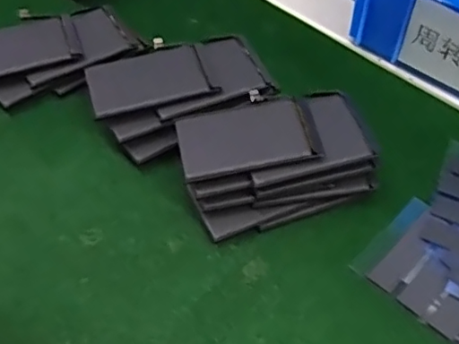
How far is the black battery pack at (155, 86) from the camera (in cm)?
27.7
